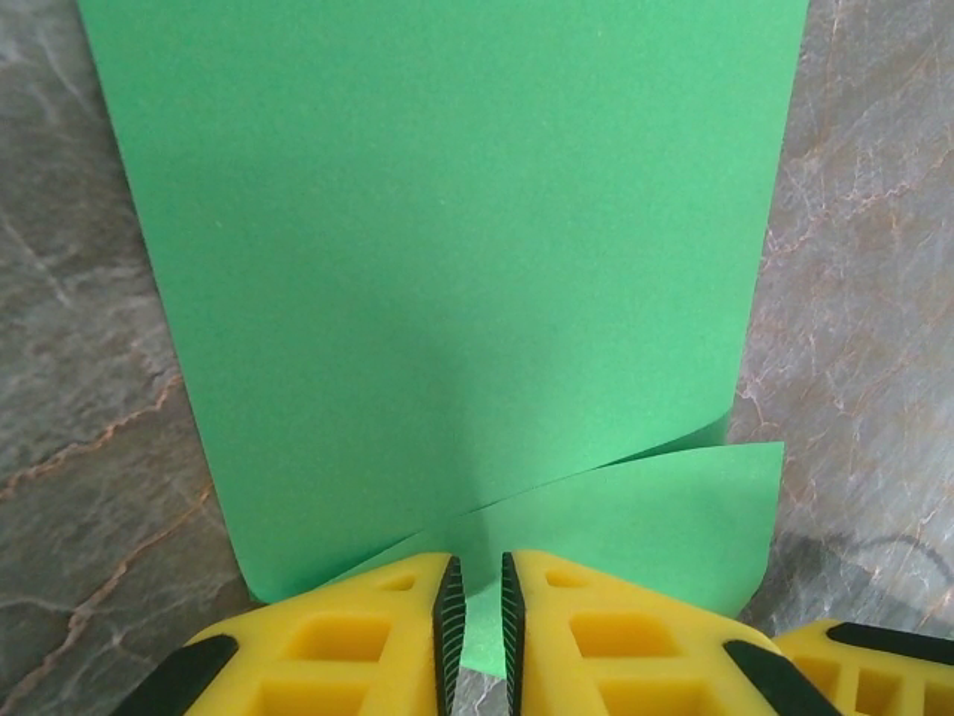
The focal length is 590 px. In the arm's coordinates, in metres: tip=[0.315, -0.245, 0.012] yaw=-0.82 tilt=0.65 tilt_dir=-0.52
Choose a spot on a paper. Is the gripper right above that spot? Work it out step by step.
Paper: pixel (449, 269)
Going straight down, the gripper lands at: (469, 569)
Error right in the picture ≈ -0.002 m
Error up in the picture ≈ 0.049 m
Picture right, in the arm's axes = (cos(yaw), sin(yaw)) = (cos(-0.82), sin(-0.82)) = (0.682, -0.731)
Picture up, in the arm's axes = (-sin(yaw), cos(yaw)) = (0.731, 0.682)
Move = error right × picture right + error up × picture up = -0.002 × (0.682, -0.731) + 0.049 × (0.731, 0.682) = (0.034, 0.035) m
New position = tip + move = (0.315, -0.245) + (0.034, 0.035) = (0.349, -0.210) m
Distance to move = √(0.034² + 0.035²) = 0.049 m
Lined up (within 0.02 m)? 0.049 ≥ 0.02, so no
